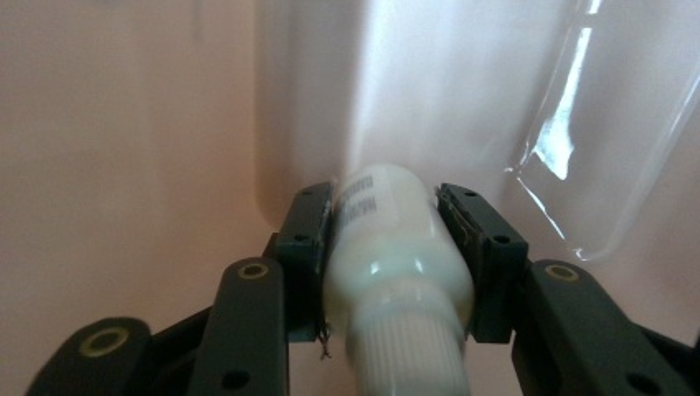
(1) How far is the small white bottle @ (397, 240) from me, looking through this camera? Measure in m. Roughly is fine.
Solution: Depth: 0.07m.
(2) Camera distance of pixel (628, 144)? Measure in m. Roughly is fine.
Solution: It's 0.12m away.
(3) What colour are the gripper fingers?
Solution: The gripper fingers are black.
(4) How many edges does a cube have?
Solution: Twelve edges.
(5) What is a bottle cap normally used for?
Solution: It is used to close a bottle and keep its contents from spilling.
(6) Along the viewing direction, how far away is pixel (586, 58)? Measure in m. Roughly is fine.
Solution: Roughly 0.11m from the viewpoint.
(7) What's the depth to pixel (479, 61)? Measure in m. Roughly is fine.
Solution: Roughly 0.11m from the viewpoint.
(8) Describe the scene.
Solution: A black two-fingered gripper is holding a white plastic bottle with a ridged cap. Behind it are smooth, pale walls that look like the inside of a bin, with bright reflections on the right.
